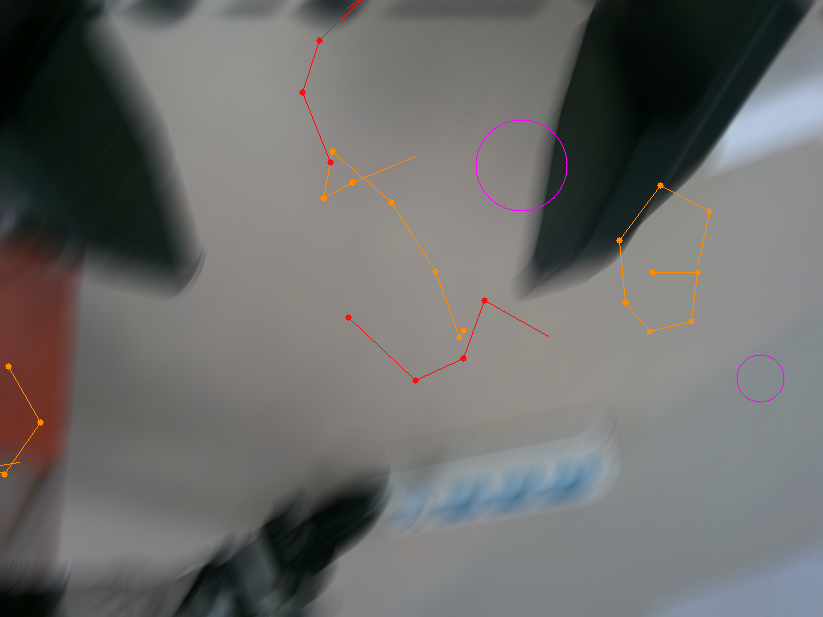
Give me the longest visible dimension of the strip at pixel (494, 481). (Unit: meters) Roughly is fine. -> I'd guess 0.17m.
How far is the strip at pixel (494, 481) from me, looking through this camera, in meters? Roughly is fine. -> Roughly 0.37m.
